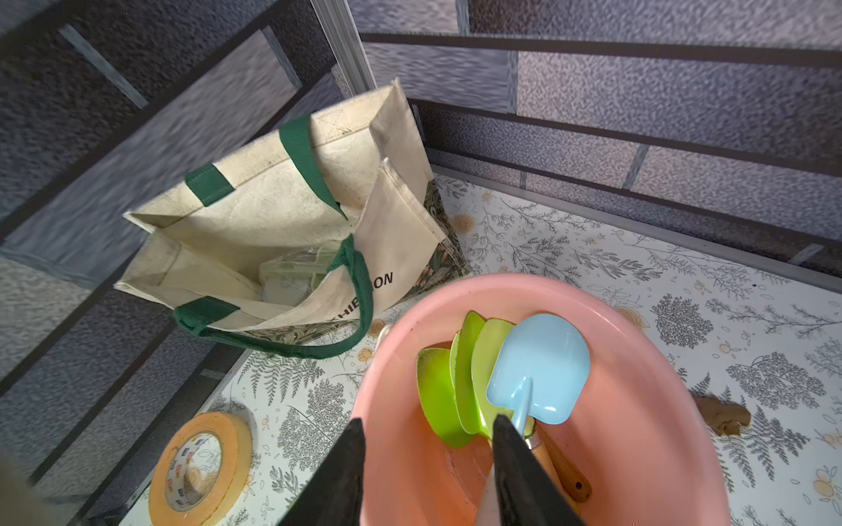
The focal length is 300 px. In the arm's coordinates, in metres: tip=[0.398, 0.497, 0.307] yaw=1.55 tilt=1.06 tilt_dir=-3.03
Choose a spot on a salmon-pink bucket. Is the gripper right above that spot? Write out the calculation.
Salmon-pink bucket: at (636, 439)
Where the gripper would land: (486, 463)
Gap right in the picture ~ 0.111 m
Gap up in the picture ~ 0.010 m
Picture right, in the arm's axes = (cos(yaw), sin(yaw)) = (cos(1.55), sin(1.55)) = (0.021, 1.000)
Picture up, in the arm's axes = (-sin(yaw), cos(yaw)) = (-1.000, 0.021)
Move = gap right * picture right + gap up * picture up = 0.111 * (0.021, 1.000) + 0.010 * (-1.000, 0.021) = (-0.008, 0.111) m
Target = tip + move = (0.398, 0.497) + (-0.008, 0.111) = (0.390, 0.608) m
Length of the move = sqrt((-0.008)**2 + 0.111**2) = 0.111 m
Lined up (within 0.02 m)? 0.111 >= 0.02, so no
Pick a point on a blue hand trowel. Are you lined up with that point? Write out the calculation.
Blue hand trowel: at (542, 367)
Where the gripper would land: (486, 463)
Gap right in the picture ~ 0.057 m
Gap up in the picture ~ 0.055 m
Picture right, in the arm's axes = (cos(yaw), sin(yaw)) = (cos(1.55), sin(1.55)) = (0.021, 1.000)
Picture up, in the arm's axes = (-sin(yaw), cos(yaw)) = (-1.000, 0.021)
Move = gap right * picture right + gap up * picture up = 0.057 * (0.021, 1.000) + 0.055 * (-1.000, 0.021) = (-0.054, 0.058) m
Target = tip + move = (0.398, 0.497) + (-0.054, 0.058) = (0.344, 0.555) m
Length of the move = sqrt((-0.054)**2 + 0.058**2) = 0.079 m
Lined up (within 0.02 m)? 0.079 >= 0.02, so no
